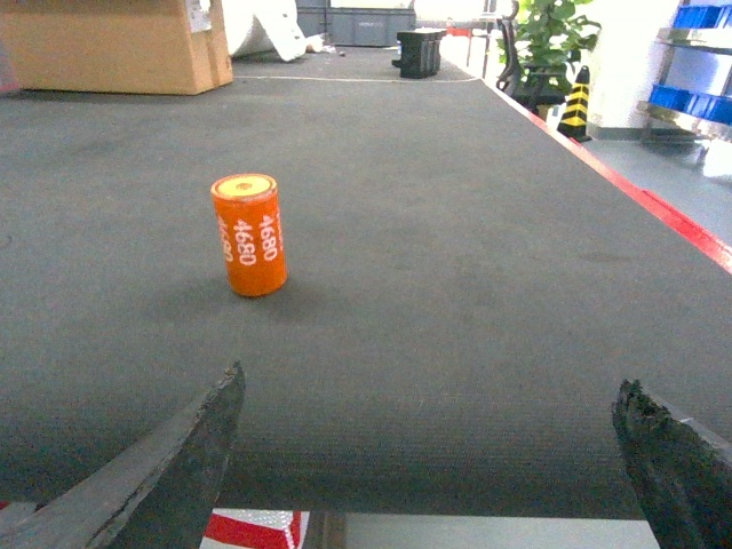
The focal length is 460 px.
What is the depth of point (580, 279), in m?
0.39
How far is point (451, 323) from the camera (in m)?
0.33
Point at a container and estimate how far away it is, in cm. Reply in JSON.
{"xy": [245, 199], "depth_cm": 30.8}
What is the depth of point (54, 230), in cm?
44.8
